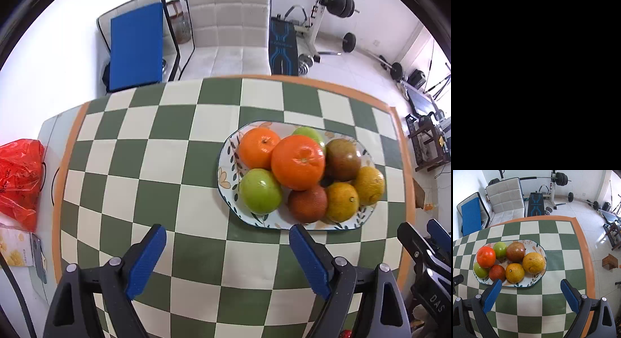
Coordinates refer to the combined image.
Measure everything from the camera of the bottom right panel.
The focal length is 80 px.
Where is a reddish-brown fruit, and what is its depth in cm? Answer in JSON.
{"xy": [515, 251], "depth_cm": 21.8}
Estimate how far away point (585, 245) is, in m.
0.270
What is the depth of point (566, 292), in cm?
9.0
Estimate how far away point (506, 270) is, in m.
0.210
